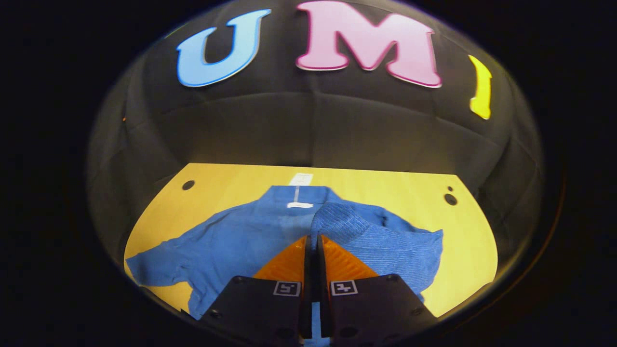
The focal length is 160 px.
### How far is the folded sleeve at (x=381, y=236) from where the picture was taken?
It's 18.3 cm away.

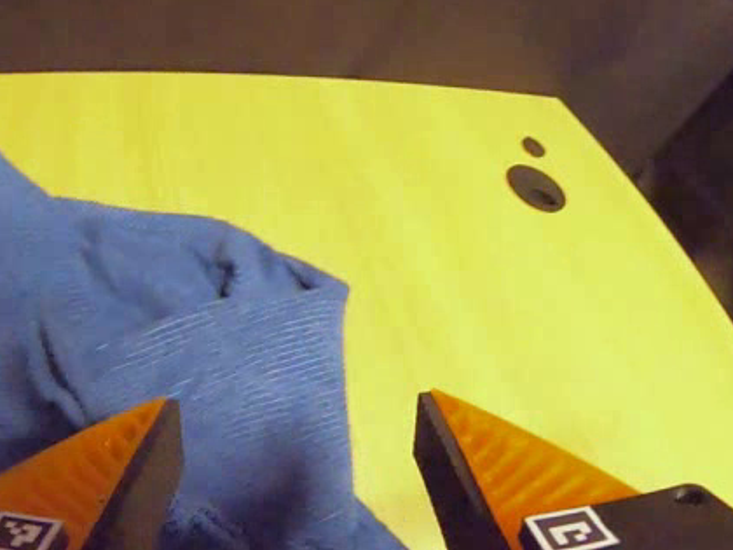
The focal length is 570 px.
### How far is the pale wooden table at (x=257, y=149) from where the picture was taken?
It's 37.2 cm away.

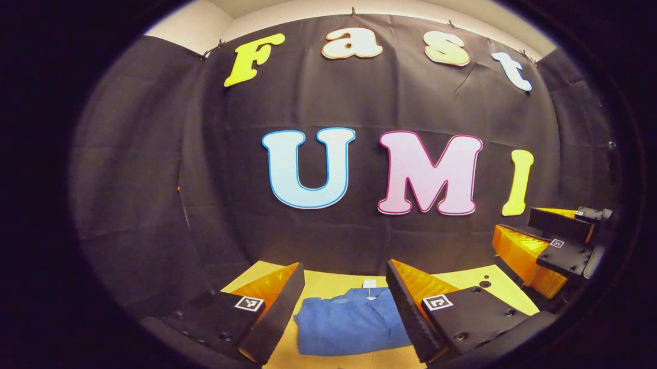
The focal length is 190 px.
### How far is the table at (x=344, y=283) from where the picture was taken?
It's 60.5 cm away.

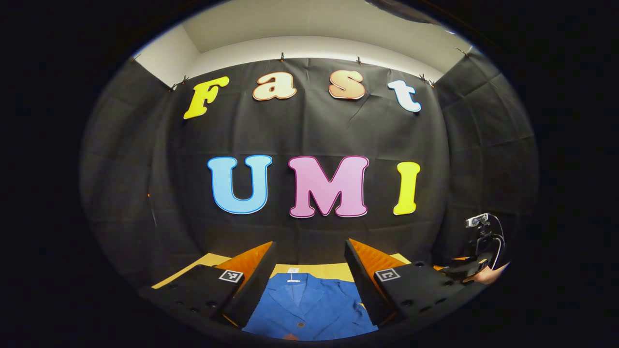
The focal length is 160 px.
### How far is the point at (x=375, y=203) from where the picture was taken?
It's 65.5 cm away.

